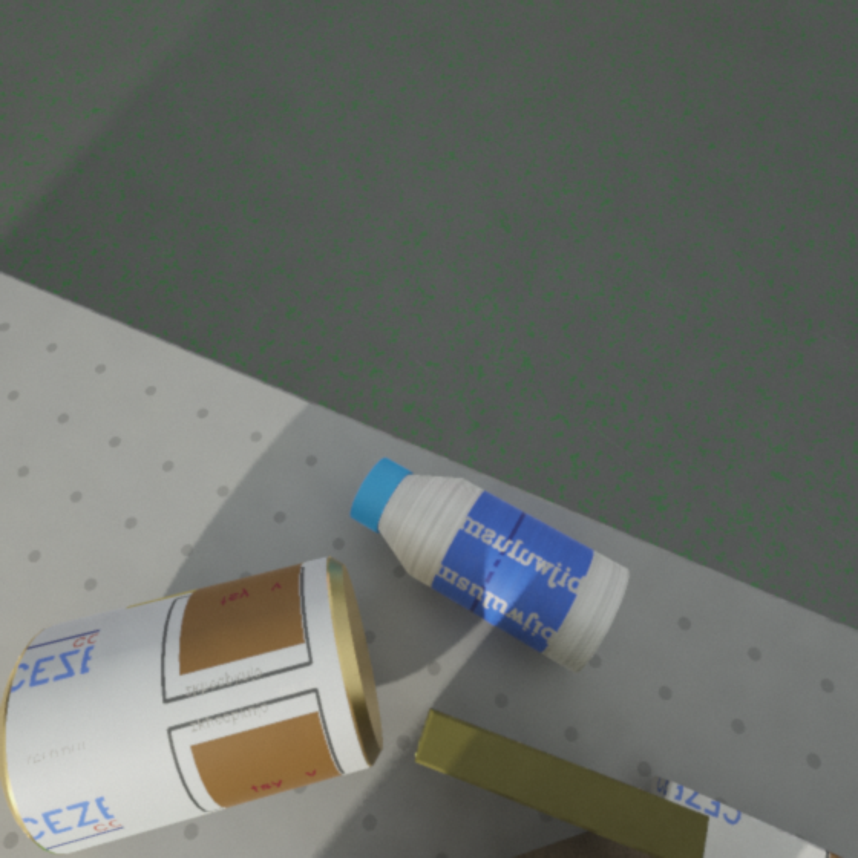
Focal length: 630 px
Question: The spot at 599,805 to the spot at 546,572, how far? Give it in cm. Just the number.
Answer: 8.7

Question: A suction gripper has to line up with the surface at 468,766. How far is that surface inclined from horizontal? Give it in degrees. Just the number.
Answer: 0

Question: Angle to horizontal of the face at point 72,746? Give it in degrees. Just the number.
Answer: 11

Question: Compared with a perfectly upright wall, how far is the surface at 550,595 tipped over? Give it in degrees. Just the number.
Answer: 74

